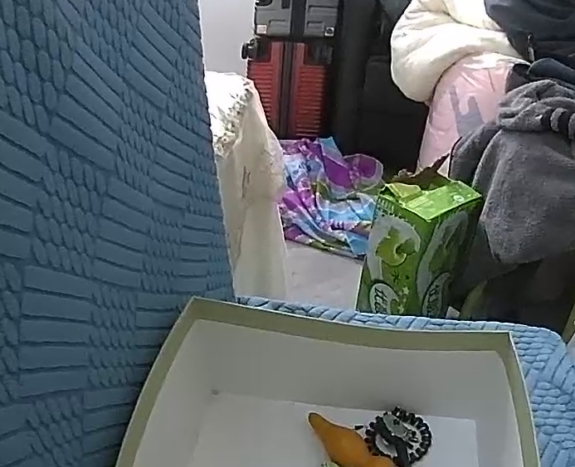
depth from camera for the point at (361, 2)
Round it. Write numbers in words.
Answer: One hundred thirty-seven centimetres
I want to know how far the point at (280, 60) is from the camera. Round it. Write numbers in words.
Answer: One hundred fifty-five centimetres
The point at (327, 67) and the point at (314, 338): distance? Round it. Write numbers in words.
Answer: One hundred thirty-three centimetres
